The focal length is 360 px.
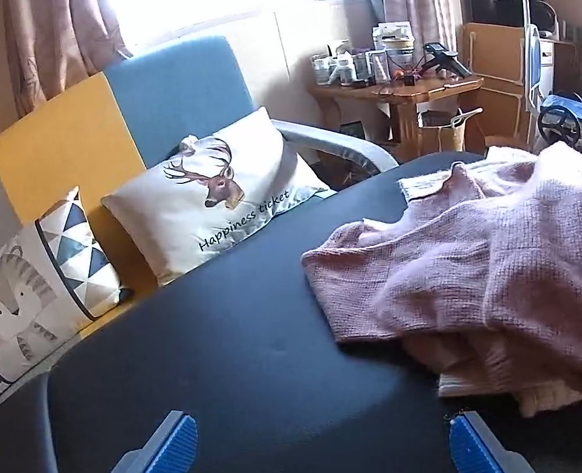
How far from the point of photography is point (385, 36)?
1.381 m

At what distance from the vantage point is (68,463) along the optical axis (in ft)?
0.989

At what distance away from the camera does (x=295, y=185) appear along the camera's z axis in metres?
1.007

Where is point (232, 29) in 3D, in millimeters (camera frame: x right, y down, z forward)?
(-241, -831, 1234)

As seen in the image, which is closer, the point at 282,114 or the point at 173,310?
the point at 173,310

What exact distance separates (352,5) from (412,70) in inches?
17.01

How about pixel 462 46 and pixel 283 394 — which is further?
pixel 462 46

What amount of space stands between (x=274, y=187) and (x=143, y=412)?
71.2 cm

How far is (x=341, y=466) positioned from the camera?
25.6cm

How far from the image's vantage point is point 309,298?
43.6 centimetres

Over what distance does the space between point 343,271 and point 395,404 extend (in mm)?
185

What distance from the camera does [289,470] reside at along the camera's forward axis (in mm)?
263

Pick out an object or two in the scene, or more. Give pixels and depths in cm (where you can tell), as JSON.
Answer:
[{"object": "pink sweater", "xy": [493, 261]}, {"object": "black table", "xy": [271, 372], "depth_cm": 35.8}, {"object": "tiger cushion", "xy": [28, 290], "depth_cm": 67.6}, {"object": "deer cushion", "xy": [213, 196], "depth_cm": 87.9}, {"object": "sofa", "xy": [57, 151], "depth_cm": 78.4}]

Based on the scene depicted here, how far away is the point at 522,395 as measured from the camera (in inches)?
9.30

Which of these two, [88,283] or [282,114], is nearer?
[88,283]

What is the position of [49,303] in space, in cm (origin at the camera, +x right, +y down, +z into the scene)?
(-58.1, 12.5, 69.9)

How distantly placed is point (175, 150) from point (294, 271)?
2.167 feet

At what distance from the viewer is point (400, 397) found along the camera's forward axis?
0.299 metres
